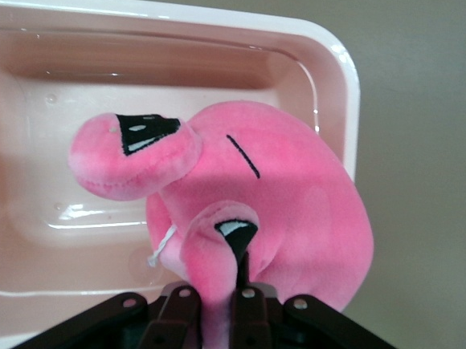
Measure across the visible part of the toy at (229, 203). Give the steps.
Real size ≈ 11.7 cm
Edge pixels: (159, 257), (317, 136)
Apparent size = √((317 − 159)² + (257 − 136)²) = 199 px
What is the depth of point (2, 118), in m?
0.304
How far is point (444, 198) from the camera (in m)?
0.492
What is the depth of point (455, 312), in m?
0.535
